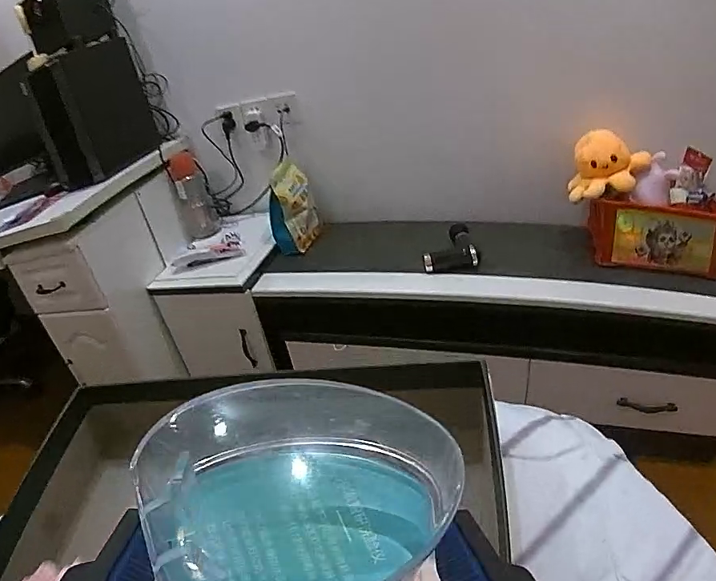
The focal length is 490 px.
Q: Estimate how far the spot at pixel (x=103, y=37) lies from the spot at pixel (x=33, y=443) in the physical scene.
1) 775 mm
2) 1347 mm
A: 2
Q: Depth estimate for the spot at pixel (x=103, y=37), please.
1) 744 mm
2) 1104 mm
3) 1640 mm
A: 2
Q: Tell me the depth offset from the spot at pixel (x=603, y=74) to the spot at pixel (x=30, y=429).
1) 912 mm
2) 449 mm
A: 2
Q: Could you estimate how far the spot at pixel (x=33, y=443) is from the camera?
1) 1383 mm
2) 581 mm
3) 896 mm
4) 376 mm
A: 1
